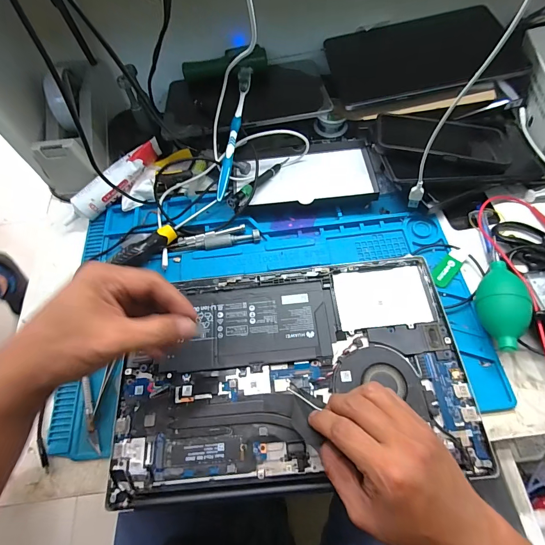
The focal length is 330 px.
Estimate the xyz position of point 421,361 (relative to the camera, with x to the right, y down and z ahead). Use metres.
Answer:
(0.155, 0.092, 0.340)

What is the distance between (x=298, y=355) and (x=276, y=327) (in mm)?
39

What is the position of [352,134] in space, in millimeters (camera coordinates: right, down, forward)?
(125, -216, 514)

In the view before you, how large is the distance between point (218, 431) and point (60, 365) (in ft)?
0.525

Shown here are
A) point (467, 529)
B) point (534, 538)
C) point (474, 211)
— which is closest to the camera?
point (467, 529)

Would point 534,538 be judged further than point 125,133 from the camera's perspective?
No

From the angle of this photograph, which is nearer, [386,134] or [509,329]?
[509,329]

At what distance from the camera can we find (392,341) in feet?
1.148

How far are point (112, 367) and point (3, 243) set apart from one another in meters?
1.446

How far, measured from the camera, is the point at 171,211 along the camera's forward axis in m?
0.467

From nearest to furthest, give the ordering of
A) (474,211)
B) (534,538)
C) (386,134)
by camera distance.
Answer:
(534,538), (474,211), (386,134)

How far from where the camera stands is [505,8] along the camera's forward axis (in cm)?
53.4

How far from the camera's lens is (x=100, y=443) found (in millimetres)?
333

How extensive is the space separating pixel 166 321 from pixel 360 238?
27.5 centimetres

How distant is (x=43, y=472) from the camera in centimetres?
32.7

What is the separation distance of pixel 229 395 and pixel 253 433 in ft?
0.144

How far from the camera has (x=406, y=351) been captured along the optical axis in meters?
0.343

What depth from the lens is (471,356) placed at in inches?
14.08

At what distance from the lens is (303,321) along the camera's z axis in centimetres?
36.5

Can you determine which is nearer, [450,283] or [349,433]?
[349,433]

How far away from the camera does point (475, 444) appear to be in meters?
0.303

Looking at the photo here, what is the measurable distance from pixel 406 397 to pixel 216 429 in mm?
189

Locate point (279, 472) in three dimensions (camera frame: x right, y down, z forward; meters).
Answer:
(0.006, 0.185, 0.304)
